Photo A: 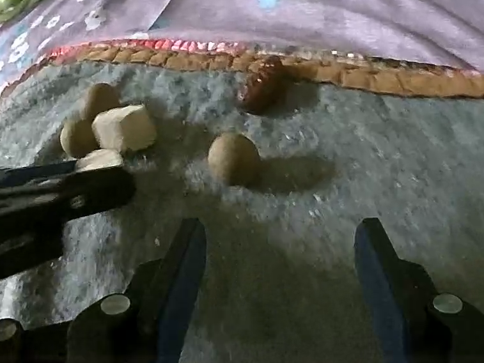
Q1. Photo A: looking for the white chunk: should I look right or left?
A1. left

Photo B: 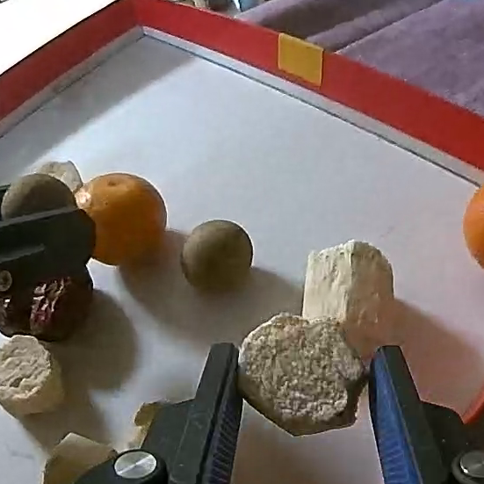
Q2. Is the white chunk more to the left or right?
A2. right

